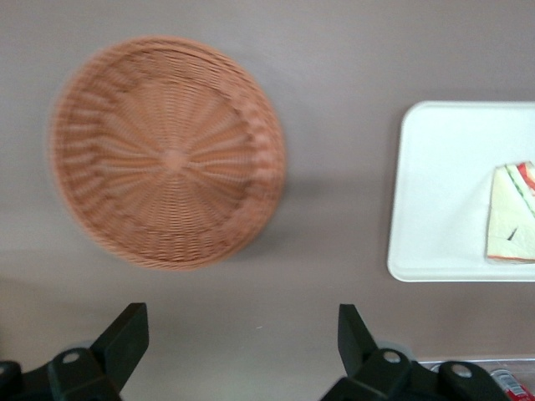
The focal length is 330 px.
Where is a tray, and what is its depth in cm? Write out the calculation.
Location: (442, 192)
Edge pixels: (461, 102), (461, 280)
Apparent size = 280 - 102 = 178 px
Physical size ~ 27.1 cm
Distance = focal length * physical size / apparent size = 330 * 27.1 / 178 = 50.2 cm
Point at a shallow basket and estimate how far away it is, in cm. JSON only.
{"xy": [170, 154], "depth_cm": 44.7}
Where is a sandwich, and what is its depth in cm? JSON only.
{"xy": [511, 219], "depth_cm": 44.7}
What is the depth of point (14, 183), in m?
0.467
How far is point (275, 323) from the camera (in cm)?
53.0
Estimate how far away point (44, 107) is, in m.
0.441
